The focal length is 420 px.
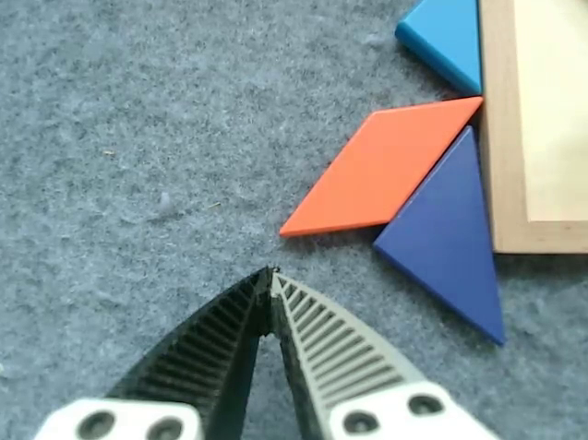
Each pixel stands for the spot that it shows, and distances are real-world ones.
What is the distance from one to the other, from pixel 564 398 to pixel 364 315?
0.06 m

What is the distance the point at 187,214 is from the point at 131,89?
0.05 meters

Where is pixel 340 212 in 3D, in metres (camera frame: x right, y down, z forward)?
(0.014, -0.002, 0.126)

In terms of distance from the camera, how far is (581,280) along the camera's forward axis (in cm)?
12.5

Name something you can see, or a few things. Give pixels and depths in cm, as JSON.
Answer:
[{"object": "orange parallelogram", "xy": [382, 164], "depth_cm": 12.6}, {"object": "dark blue triangle", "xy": [450, 238], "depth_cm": 12.2}]

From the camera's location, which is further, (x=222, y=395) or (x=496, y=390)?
(x=496, y=390)

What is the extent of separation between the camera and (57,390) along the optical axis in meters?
0.14

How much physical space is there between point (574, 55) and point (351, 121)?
0.232 ft

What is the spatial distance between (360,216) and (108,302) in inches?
3.52

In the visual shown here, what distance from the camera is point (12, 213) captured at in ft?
0.49

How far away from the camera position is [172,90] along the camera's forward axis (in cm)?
14.7

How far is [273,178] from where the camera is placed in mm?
139

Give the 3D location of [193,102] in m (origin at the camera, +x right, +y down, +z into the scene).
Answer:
(-0.035, -0.041, 0.145)

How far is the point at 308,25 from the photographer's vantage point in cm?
14.3

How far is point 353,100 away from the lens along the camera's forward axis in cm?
13.9

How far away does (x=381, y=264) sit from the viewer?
0.435 feet

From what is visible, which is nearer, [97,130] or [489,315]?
[489,315]

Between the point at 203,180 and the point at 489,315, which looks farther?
the point at 203,180
